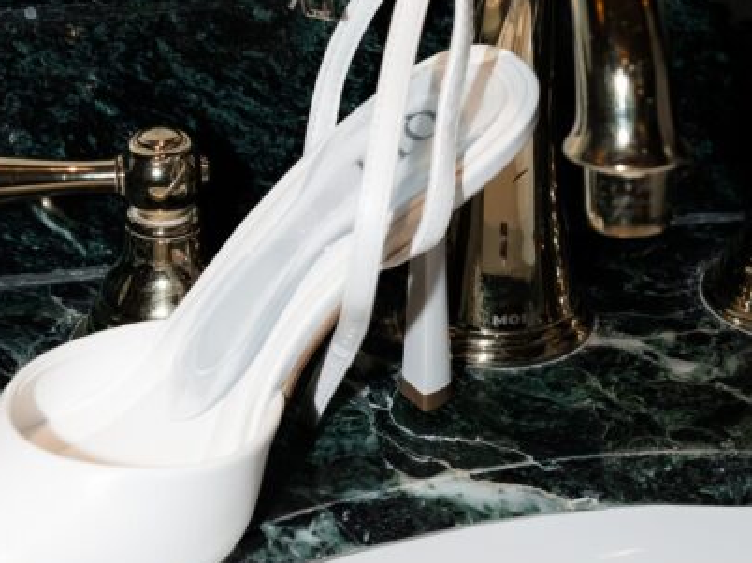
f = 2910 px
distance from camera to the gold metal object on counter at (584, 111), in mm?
About 785 mm.
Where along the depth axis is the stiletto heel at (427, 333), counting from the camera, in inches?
Roughly 35.8 in from the viewpoint.
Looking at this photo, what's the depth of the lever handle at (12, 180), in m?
The camera is 0.898 m from the lever handle at (12, 180).
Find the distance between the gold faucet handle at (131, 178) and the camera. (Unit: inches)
Maybe 35.2 in.
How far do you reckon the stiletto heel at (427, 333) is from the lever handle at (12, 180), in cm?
Looks like 13.7 cm.
